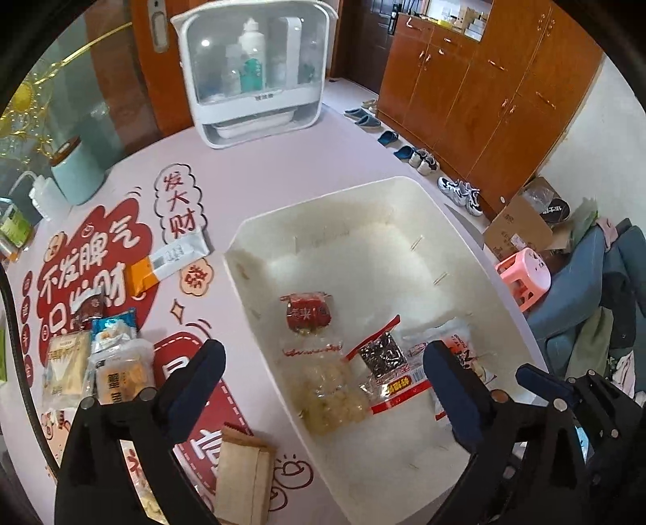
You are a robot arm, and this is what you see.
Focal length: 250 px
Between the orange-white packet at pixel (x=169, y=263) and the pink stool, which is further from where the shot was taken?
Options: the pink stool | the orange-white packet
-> the pink stool
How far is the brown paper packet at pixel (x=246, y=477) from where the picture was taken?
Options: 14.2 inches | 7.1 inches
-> 7.1 inches
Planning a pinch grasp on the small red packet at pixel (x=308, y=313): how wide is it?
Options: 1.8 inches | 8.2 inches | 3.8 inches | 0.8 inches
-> 1.8 inches
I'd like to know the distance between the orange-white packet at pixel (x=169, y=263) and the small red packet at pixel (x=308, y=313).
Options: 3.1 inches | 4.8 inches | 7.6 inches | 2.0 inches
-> 7.6 inches
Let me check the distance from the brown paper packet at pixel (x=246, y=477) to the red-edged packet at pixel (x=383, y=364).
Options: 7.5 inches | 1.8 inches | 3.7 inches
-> 7.5 inches
